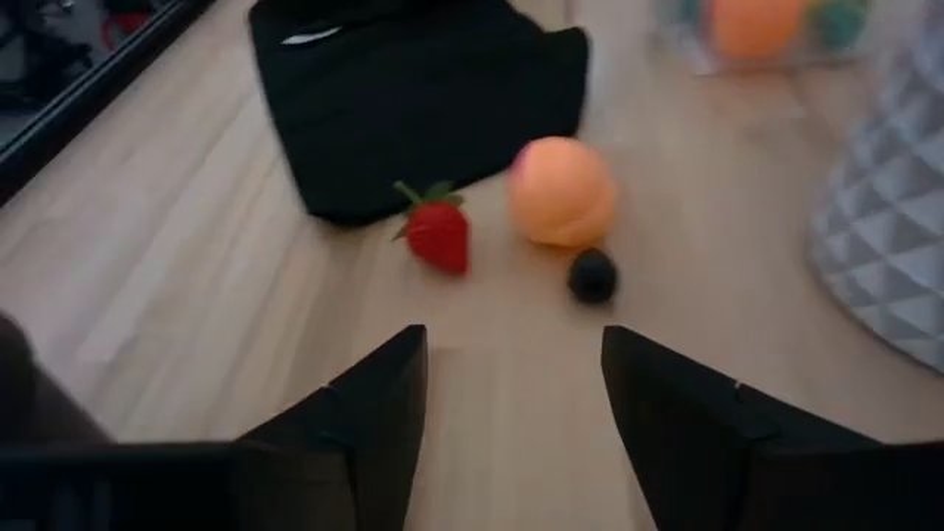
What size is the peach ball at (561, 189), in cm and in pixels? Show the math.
Physical size ~ 5.0 cm
Edges: (561, 137), (561, 247)
Size in the image = 247 - 137 = 110 px
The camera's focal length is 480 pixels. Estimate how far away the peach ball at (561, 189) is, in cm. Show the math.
Depth = focal length * physical size / size in the image = 480 * 5.0 / 110 = 21.8 cm
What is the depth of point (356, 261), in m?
0.25
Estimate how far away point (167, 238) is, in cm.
28.0
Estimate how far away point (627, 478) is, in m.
0.17
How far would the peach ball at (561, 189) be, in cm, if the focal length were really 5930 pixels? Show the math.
Depth = focal length * physical size / size in the image = 5930 * 5.0 / 110 = 269.5 cm
